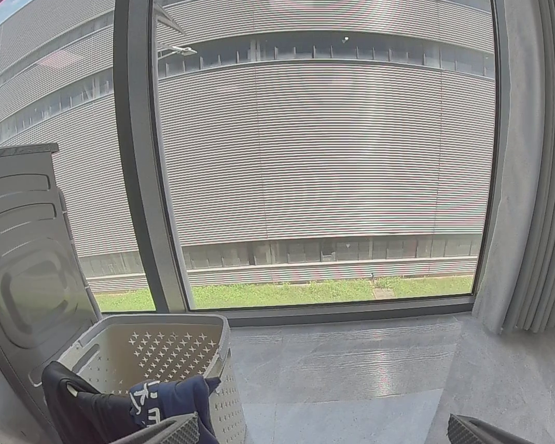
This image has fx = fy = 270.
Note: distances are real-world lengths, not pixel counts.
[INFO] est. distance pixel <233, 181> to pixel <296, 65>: 510 mm.
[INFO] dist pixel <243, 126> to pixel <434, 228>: 907 mm.
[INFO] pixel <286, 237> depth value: 1147 mm.
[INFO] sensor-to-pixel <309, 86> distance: 1008 mm.
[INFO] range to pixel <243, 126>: 1062 mm.
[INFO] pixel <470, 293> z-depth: 1118 mm.
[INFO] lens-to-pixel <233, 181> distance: 1112 mm.
